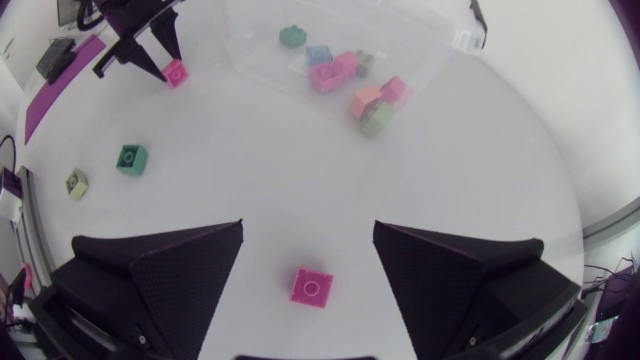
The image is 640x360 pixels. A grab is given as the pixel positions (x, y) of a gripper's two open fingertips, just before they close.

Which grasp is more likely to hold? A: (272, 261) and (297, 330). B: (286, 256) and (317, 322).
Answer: B

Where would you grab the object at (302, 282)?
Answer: [[281, 278], [337, 292]]

